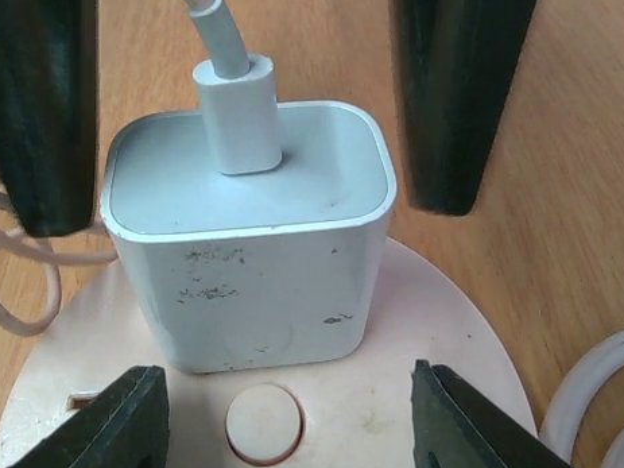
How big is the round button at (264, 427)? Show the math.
Actual size ≈ 1.4 cm
Opposite edges: (264, 385), (264, 464)
Size in the image = 464 − 385 = 79 px
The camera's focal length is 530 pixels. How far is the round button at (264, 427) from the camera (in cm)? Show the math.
Distance = focal length × actual size / size in the image = 530 × 1.4 / 79 = 9.4 cm
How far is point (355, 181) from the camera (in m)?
0.076
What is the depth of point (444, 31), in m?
0.064
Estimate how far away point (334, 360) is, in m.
0.105
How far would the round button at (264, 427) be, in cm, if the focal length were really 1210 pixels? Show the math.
Distance = focal length × actual size / size in the image = 1210 × 1.4 / 79 = 21.4 cm
